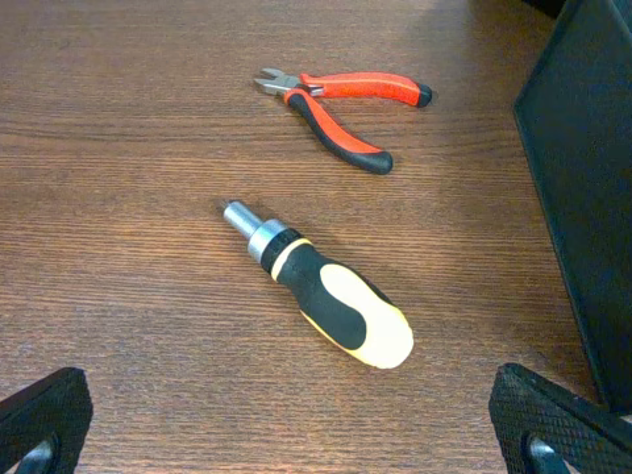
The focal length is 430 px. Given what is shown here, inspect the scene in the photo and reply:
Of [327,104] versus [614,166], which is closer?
[614,166]

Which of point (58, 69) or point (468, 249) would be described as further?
point (58, 69)

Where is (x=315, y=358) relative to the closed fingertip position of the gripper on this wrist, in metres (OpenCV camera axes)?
(0.006, 0.021, 0.098)

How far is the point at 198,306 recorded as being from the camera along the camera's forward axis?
20.5 cm

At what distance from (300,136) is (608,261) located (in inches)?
6.68

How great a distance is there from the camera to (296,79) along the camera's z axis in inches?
10.74

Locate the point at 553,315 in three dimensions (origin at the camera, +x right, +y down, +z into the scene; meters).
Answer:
(0.111, 0.037, 0.206)

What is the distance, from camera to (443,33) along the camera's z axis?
1.028 ft

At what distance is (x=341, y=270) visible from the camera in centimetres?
18.3

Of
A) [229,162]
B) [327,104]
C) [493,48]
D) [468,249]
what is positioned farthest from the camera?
[493,48]

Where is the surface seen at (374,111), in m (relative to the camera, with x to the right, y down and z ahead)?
(0.037, -0.080, 0.273)

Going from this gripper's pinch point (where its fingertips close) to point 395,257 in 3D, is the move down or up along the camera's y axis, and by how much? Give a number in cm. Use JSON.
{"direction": "up", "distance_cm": 2.4}

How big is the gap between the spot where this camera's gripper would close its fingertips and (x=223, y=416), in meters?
0.101

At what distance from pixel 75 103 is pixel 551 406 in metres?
0.307

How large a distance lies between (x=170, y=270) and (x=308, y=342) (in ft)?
0.261

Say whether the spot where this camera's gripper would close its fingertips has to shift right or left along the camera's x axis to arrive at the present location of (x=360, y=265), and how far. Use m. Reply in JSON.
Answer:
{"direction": "right", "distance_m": 0.028}

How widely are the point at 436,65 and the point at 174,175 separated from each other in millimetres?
190

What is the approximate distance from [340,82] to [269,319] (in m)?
0.156

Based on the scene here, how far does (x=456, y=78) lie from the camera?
28.9 centimetres

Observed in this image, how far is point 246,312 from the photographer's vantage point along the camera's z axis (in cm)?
20.4

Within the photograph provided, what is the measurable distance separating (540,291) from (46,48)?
14.29 inches

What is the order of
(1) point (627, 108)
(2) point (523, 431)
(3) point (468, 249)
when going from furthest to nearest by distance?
(3) point (468, 249)
(1) point (627, 108)
(2) point (523, 431)

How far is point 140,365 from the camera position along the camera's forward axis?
190mm

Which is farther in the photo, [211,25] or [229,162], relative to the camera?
[211,25]

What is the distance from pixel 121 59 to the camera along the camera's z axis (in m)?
0.298

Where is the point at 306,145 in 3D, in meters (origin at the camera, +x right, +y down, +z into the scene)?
(-0.006, -0.055, 0.258)

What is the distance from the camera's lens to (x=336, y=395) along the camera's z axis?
186mm
